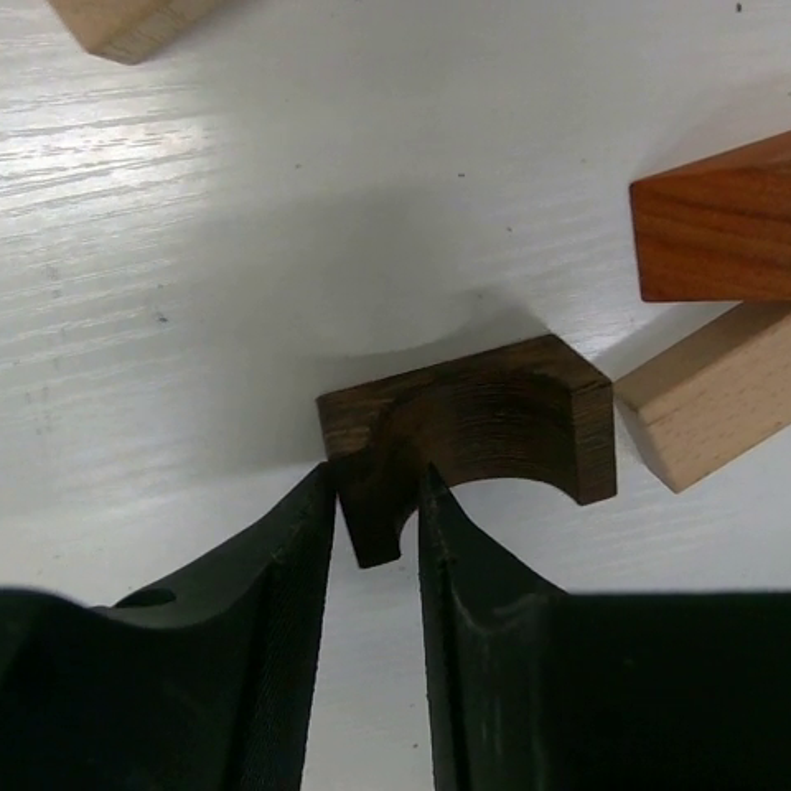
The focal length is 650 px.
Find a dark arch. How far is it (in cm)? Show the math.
Location: (473, 421)
Endpoints: (334, 484), (613, 404)
Apparent size = √((613 − 334)² + (484 − 404)²) = 290 px
Real size ≈ 5.9 cm
Distance = focal length × real size ÷ apparent size = 650 × 5.9 ÷ 290 = 13.2 cm
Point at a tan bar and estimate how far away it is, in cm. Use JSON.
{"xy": [770, 369], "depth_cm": 15.4}
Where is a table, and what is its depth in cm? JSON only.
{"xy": [117, 297], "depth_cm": 13.4}
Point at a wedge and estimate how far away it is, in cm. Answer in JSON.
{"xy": [753, 213], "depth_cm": 13.2}
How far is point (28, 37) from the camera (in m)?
0.11
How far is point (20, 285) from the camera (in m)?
0.13
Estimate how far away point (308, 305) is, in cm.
14.2
